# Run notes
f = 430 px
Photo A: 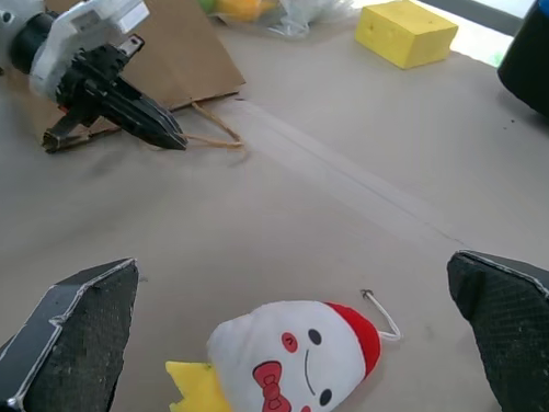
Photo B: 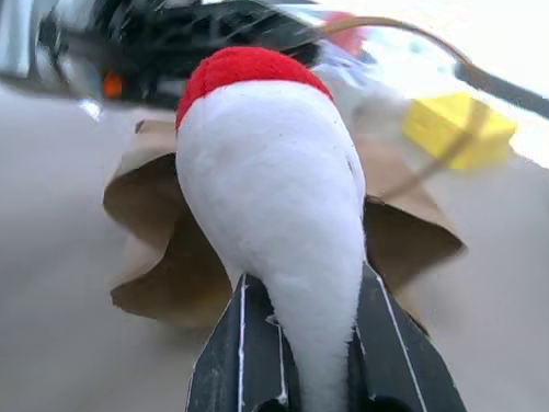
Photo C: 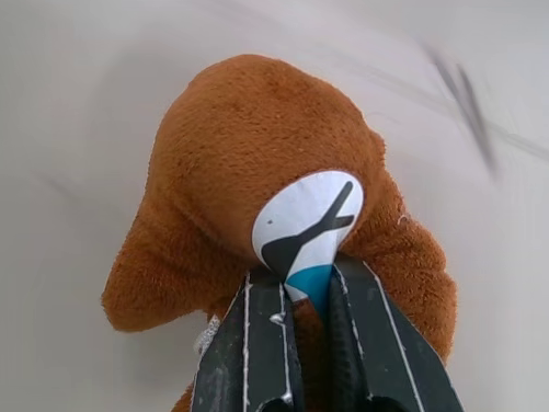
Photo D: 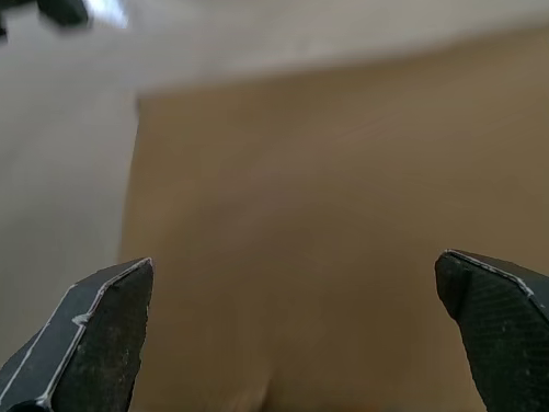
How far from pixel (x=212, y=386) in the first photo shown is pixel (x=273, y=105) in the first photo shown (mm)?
about 325 mm
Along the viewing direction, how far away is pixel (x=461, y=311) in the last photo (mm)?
about 95 mm
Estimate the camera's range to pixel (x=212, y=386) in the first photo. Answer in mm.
about 197 mm
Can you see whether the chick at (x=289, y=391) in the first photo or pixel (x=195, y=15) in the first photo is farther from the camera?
pixel (x=195, y=15) in the first photo
